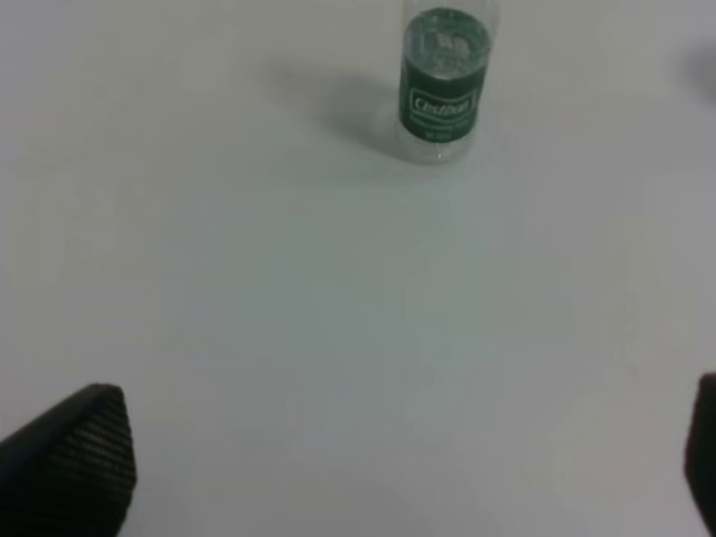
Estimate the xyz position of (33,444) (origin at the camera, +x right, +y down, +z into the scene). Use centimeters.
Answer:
(-4.6, 2.4, 9.6)

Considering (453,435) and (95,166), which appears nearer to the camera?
(453,435)

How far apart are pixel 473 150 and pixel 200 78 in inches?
8.04

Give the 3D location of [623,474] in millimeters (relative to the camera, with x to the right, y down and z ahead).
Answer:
(133, 103, 350)

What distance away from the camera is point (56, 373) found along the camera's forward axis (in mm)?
376

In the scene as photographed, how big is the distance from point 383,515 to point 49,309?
0.735 ft

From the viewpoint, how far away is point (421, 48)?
1.281 ft

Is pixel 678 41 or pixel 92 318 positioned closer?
pixel 92 318

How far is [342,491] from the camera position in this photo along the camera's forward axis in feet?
1.123

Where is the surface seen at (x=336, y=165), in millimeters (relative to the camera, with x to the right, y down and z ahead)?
(-19, -73, 459)

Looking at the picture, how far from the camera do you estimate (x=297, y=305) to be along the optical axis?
40.3 centimetres

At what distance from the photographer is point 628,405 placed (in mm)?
372

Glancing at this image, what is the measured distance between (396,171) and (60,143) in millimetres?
227

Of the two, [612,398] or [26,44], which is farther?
[26,44]

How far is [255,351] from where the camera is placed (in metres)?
0.386

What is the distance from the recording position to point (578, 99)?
1.616ft

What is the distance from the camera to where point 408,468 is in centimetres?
35.0

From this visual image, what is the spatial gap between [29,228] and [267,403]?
0.635 ft

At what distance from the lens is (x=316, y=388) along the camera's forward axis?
0.374 metres

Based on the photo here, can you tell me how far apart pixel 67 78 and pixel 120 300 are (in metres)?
0.194

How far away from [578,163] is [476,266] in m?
0.112
